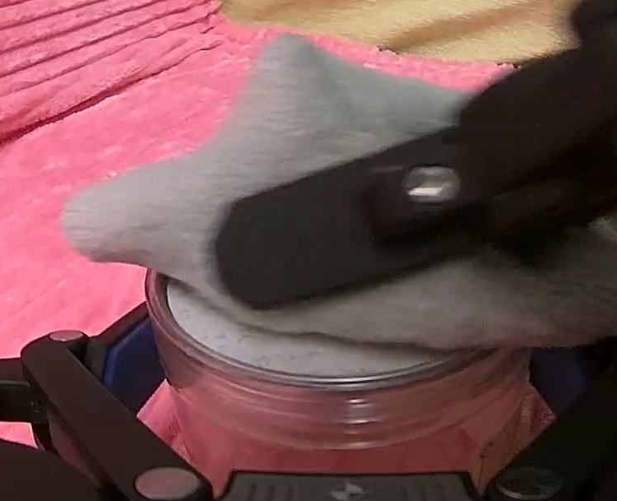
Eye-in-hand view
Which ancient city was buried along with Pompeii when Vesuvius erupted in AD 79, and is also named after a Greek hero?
Herculaneum
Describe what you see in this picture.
Black gripper parts hold a clear round container at the bottom of the view, while another dark, blurred gripper presses on or holds a soft grey item with rounded points above it, with pink and yellowish fabric behind.
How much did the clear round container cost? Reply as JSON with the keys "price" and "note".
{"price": null, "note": "The price can't be told from the photo."}
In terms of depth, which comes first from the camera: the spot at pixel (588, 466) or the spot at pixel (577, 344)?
the spot at pixel (588, 466)
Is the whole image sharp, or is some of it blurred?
Some of it is blurred, especially the dark gripper at the upper right.
